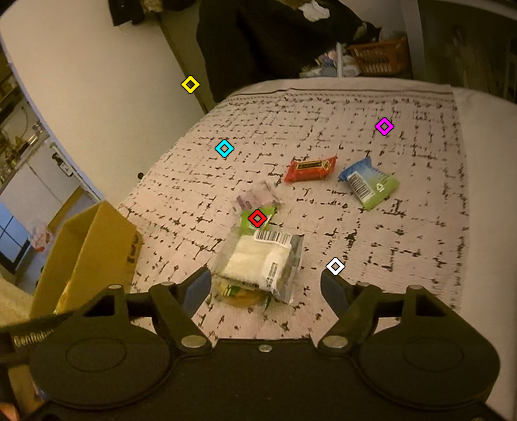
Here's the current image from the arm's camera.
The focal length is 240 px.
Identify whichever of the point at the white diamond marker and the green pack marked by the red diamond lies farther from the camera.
the green pack marked by the red diamond
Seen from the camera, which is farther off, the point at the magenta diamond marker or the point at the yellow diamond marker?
the point at the yellow diamond marker
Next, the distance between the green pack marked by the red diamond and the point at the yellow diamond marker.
approximately 61.5 in
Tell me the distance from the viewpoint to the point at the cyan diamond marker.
approximately 17.2 in
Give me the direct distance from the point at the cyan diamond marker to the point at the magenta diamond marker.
approximately 11.1 in
